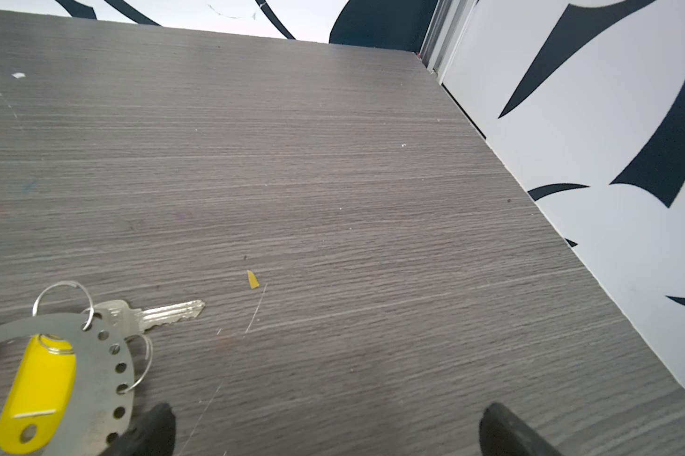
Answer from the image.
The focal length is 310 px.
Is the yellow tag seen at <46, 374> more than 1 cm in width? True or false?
true

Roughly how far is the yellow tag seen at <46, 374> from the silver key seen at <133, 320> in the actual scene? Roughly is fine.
about 4 cm

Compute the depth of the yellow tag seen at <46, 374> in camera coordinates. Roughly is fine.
about 13 cm

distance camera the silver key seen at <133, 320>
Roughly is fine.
about 15 cm

